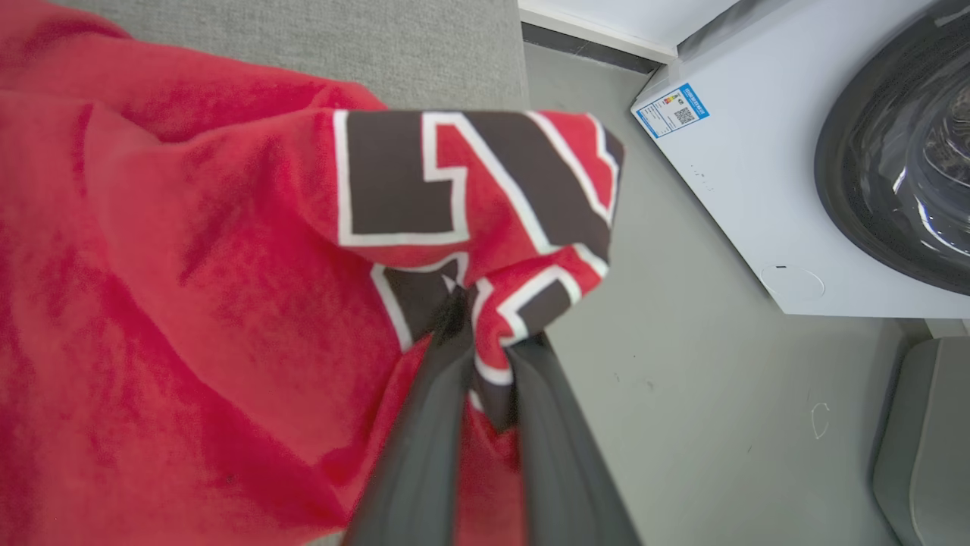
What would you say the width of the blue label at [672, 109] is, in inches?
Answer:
about 2.7 inches
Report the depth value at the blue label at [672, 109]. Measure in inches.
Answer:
about 26.7 inches
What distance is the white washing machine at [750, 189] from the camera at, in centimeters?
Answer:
about 71.9 centimeters
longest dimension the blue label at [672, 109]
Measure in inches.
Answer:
about 4.4 inches
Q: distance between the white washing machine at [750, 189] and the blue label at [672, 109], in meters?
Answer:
about 0.231 meters
